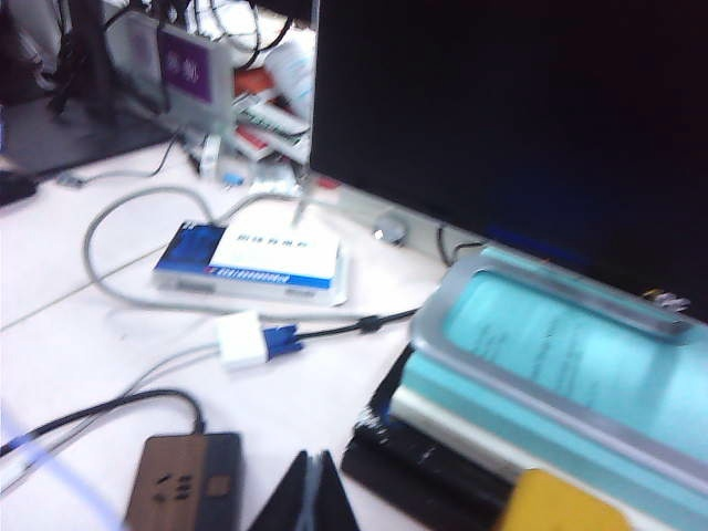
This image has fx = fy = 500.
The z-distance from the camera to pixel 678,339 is 41.4 centimeters.
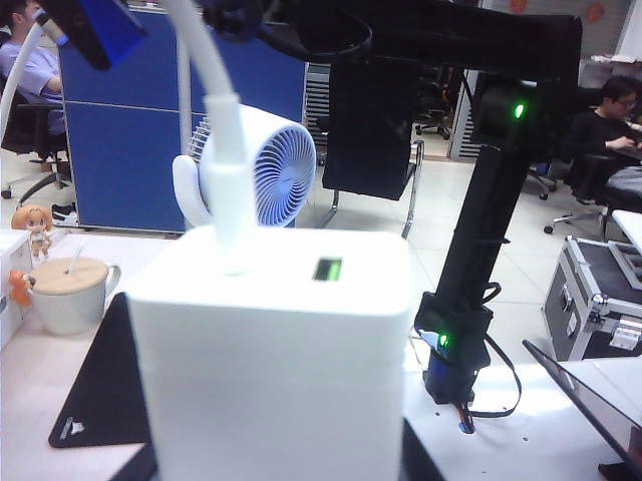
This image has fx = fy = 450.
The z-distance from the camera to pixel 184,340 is 6.9 centimeters.
